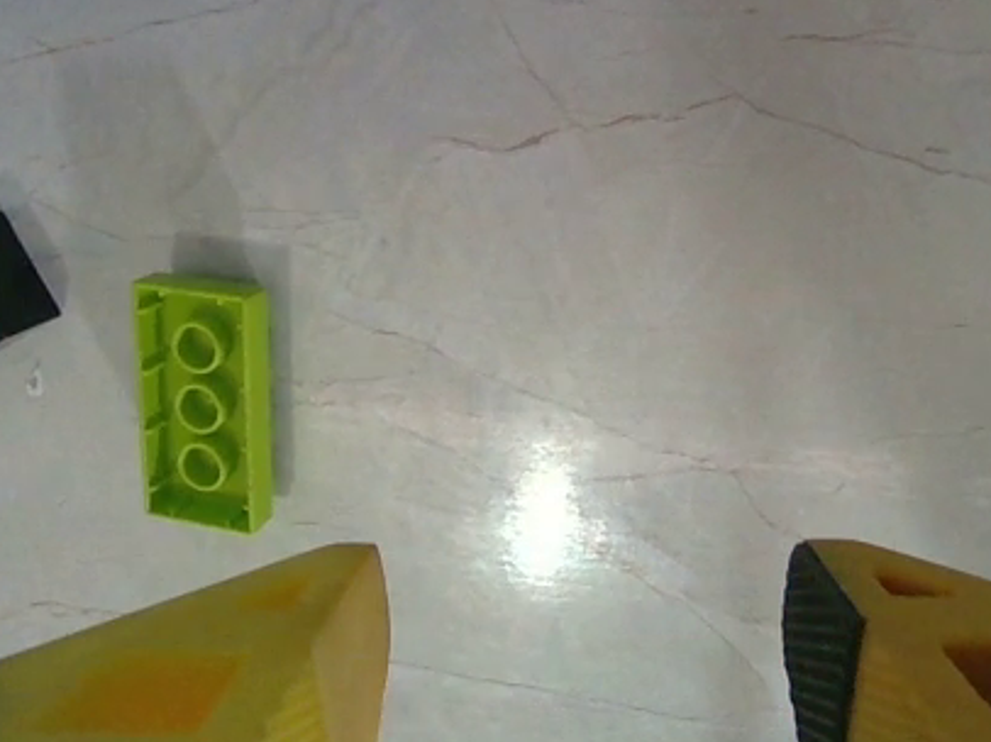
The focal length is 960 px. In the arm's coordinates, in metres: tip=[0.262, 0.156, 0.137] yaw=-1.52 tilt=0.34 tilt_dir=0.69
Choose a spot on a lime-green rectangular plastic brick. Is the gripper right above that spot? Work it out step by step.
Lime-green rectangular plastic brick: at (201, 325)
Going straight down, the gripper lands at: (702, 287)
Offset right in the picture ≈ -0.120 m
Offset up in the picture ≈ -0.011 m
Picture right, in the arm's axes = (cos(yaw), sin(yaw)) = (cos(-1.52), sin(-1.52)) = (0.051, -0.999)
Picture up, in the arm's axes = (-sin(yaw), cos(yaw)) = (0.999, 0.051)
Move = offset right · picture right + offset up · picture up = -0.120 · (0.051, -0.999) + (-0.011) · (0.999, 0.051) = (-0.017, 0.119) m
New position = tip + move = (0.262, 0.156) + (-0.017, 0.119) = (0.245, 0.275) m
Length of the move = √((-0.017)² + 0.119²) = 0.120 m
Lined up (within 0.02 m)? 0.120 ≥ 0.02, so no
